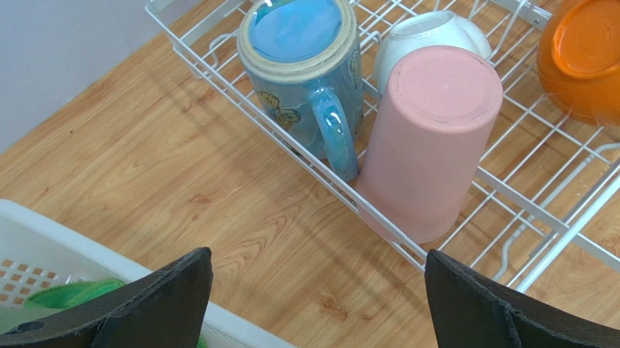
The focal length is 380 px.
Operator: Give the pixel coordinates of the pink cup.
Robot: column 432, row 131
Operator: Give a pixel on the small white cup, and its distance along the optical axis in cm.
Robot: column 428, row 35, 28.9 cm
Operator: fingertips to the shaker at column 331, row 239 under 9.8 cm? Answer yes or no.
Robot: No shaker in view, so I can't say.
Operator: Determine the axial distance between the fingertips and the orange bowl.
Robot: 16.7 cm
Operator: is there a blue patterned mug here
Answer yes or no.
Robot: yes
